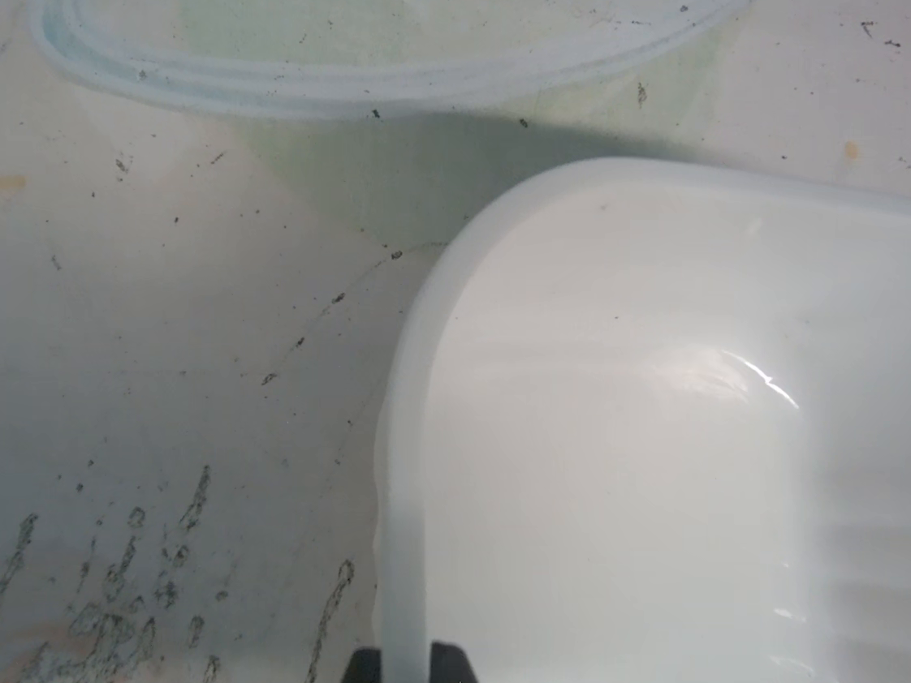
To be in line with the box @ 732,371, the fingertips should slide 10.3 cm right.
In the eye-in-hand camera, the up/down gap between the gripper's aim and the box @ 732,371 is 0.3 cm up.
